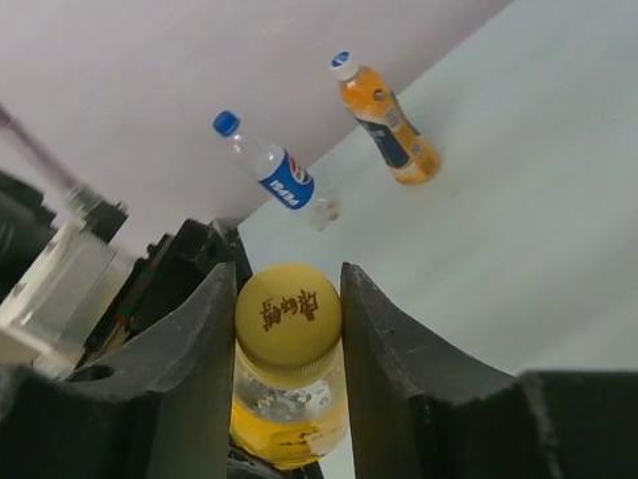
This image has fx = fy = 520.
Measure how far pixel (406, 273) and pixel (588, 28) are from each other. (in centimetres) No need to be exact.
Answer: 42 cm
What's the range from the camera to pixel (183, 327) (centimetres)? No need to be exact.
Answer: 9 cm
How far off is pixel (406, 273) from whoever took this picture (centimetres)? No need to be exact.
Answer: 66 cm
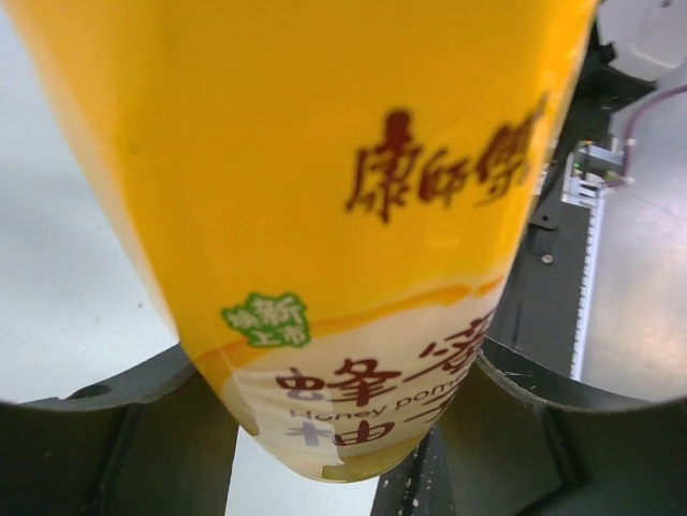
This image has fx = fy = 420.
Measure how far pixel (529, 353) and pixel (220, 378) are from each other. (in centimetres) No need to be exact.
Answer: 38 cm
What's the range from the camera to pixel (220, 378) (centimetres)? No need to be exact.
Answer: 8 cm
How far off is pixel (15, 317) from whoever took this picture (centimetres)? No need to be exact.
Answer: 36 cm
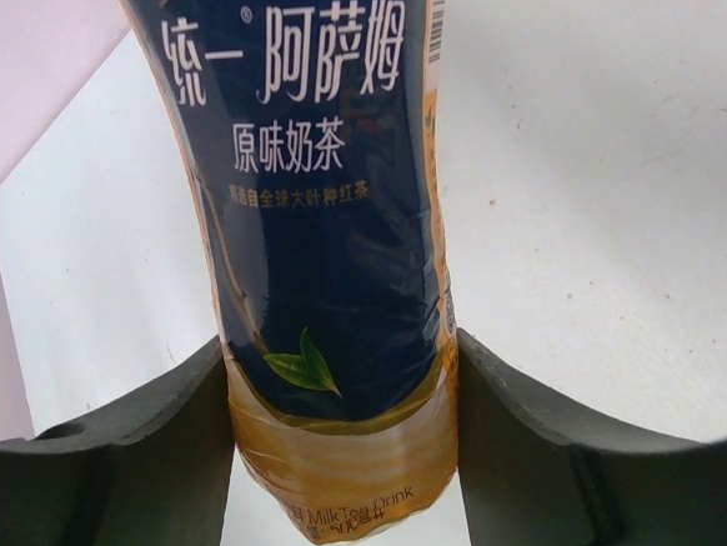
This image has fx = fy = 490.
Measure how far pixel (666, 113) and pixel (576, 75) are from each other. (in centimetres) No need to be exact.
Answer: 6 cm
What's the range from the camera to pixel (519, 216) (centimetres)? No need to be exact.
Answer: 34 cm
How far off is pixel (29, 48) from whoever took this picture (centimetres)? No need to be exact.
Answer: 56 cm
